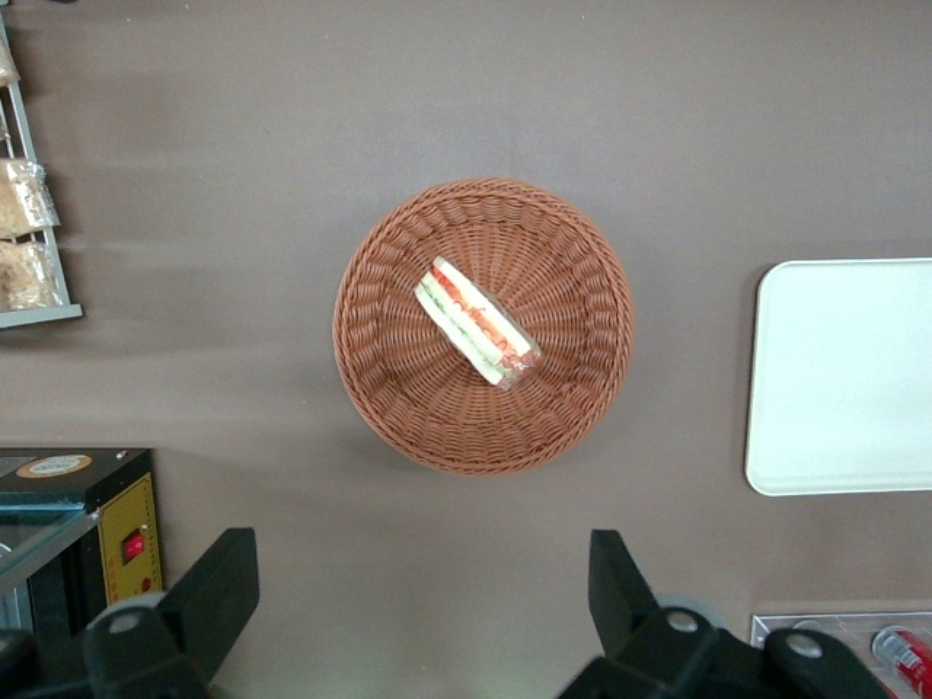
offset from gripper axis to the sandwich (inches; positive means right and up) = [0.8, 1.0]
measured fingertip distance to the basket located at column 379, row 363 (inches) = 17.3
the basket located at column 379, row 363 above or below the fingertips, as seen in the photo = above
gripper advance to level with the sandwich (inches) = 13.8
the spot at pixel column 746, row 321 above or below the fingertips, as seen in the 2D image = above
